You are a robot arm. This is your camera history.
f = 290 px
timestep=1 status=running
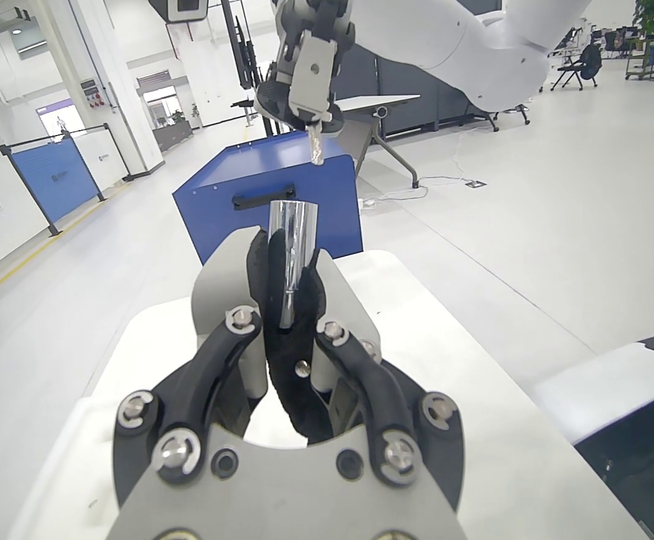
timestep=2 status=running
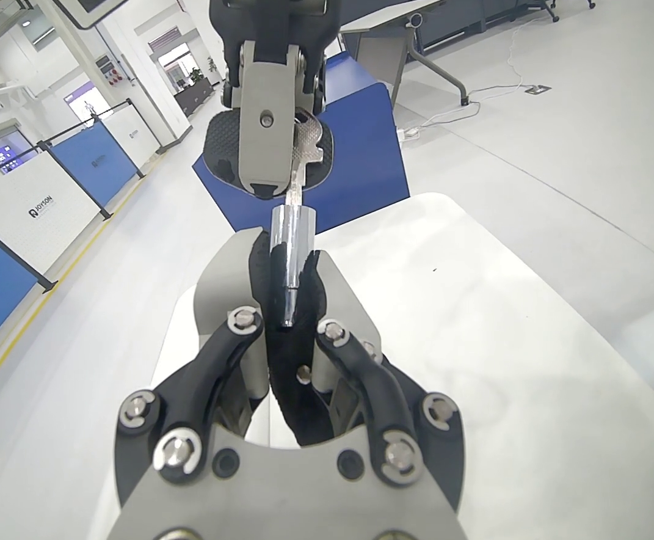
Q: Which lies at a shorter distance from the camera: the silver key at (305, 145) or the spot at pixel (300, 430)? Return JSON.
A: {"estimate": "spot at pixel (300, 430)"}
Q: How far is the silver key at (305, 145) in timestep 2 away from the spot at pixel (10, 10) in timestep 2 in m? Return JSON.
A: {"estimate_m": 6.94}
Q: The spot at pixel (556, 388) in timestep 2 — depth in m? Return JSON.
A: {"estimate_m": 0.30}
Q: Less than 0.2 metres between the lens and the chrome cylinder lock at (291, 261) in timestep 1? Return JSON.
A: {"estimate": true}
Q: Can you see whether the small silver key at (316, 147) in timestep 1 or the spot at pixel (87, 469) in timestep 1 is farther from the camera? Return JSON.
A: {"estimate": "spot at pixel (87, 469) in timestep 1"}
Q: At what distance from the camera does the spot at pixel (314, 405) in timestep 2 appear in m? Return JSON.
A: {"estimate_m": 0.11}
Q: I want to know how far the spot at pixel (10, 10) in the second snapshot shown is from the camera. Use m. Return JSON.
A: {"estimate_m": 3.26}
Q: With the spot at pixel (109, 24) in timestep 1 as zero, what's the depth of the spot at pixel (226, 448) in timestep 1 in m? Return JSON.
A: {"estimate_m": -3.97}
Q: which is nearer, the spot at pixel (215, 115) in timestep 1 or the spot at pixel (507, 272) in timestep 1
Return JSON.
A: {"estimate": "spot at pixel (507, 272) in timestep 1"}
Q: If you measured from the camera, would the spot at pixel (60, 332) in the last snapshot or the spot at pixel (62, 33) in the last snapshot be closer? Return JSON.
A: {"estimate": "spot at pixel (60, 332) in the last snapshot"}
